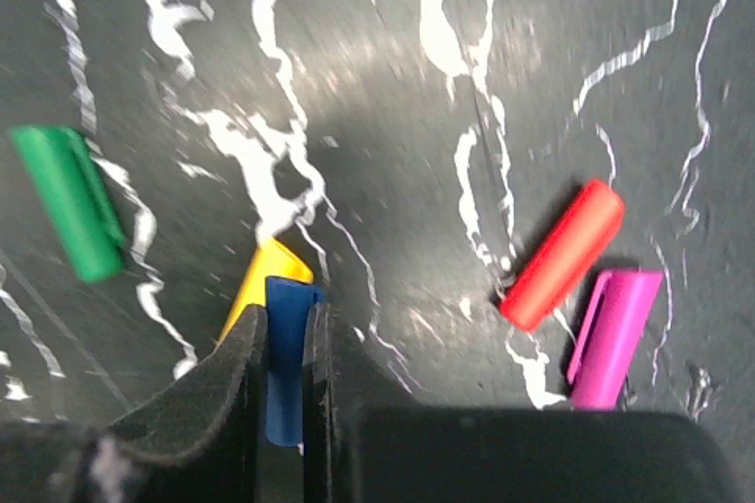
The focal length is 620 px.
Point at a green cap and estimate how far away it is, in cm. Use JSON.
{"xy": [52, 151], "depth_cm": 15.3}
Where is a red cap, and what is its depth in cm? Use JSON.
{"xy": [588, 226], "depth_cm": 15.5}
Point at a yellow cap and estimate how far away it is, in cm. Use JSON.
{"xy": [274, 260], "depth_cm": 16.0}
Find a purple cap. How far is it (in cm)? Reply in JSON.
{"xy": [624, 295], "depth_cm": 15.9}
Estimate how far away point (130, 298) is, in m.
0.169
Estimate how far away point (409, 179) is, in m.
0.164
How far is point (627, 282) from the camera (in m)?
0.158
